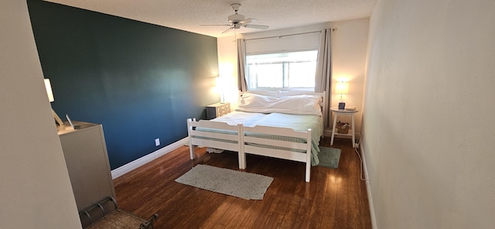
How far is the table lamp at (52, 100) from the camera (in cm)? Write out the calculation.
Endpoints: (45, 78), (60, 126)
Physical size ≈ 40.9 cm
Apparent size = sqrt((60 - 45)^2 + (126 - 78)^2) = 50 px
Focal length ≈ 200 px
Distance = focal length * physical size / apparent size = 200 * 40.9 / 50 = 163.6 cm
